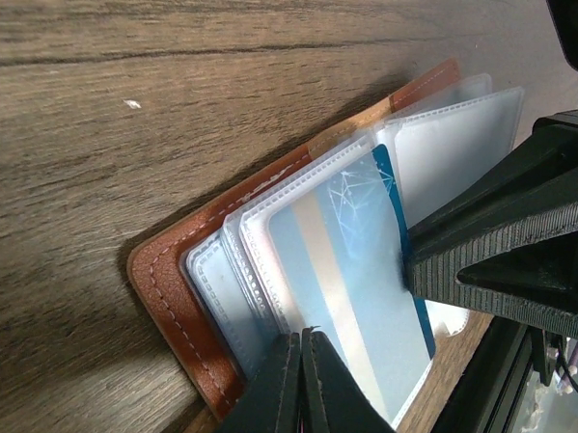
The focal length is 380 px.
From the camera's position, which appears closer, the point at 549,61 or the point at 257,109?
the point at 257,109

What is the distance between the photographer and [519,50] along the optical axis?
28.5 centimetres

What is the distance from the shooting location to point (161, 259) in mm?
78

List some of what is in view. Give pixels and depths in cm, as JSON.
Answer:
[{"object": "blue card", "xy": [362, 272], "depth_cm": 11.3}]

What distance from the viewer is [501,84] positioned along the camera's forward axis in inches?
9.91

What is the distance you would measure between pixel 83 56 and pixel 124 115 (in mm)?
12

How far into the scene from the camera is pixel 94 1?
2.77 inches

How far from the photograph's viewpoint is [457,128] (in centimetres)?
13.5

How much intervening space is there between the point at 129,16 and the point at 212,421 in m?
0.089

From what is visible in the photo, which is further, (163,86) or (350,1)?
(350,1)

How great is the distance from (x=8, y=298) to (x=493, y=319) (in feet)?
0.935

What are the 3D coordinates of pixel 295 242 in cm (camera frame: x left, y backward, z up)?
(-0.2, -9.4, -0.6)

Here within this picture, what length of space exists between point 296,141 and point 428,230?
5.7cm

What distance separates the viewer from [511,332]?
11.13 inches

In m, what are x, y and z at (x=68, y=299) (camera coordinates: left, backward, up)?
(0.040, -0.068, -0.015)

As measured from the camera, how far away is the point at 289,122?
0.352 feet

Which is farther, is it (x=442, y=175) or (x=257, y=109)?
(x=442, y=175)

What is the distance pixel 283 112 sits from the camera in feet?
0.346
